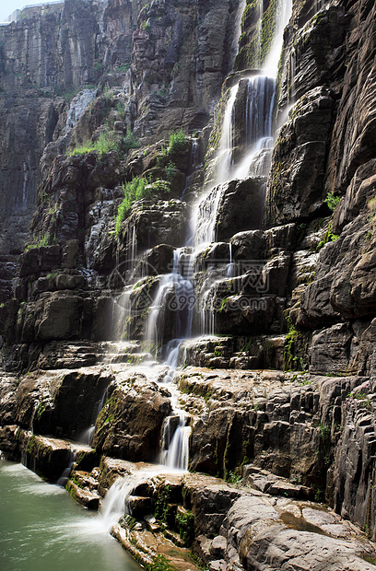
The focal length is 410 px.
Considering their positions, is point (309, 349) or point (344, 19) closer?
point (309, 349)

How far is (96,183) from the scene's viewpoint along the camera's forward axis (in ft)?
95.9

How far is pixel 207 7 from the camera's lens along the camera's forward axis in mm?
35719

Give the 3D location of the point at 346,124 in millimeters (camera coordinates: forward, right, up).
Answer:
(12219, 4720, 4802)

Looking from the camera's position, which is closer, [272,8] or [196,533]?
[196,533]

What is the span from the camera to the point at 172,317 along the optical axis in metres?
16.0

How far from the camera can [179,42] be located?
36.6m

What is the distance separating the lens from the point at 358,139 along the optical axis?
9164 mm

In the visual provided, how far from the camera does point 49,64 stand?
55.0 metres

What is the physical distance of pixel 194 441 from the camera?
30.5 feet

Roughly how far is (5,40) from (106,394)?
60.0 metres

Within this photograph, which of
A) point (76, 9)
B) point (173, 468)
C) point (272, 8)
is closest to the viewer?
point (173, 468)

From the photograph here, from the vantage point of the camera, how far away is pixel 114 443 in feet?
36.5

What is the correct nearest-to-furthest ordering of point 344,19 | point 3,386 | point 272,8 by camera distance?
1. point 344,19
2. point 3,386
3. point 272,8

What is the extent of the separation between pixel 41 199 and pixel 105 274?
12.2 meters

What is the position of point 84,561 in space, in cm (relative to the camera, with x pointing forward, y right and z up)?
(768, -194, -518)

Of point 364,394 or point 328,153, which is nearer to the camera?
point 364,394

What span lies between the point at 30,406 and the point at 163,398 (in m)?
7.72

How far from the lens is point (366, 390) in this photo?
6.56 metres

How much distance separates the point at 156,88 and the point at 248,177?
23935 mm

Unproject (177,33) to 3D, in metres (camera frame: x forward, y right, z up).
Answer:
(36.84, -0.95, 22.70)

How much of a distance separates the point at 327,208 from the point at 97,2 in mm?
58475

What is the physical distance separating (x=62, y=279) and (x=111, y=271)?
306cm
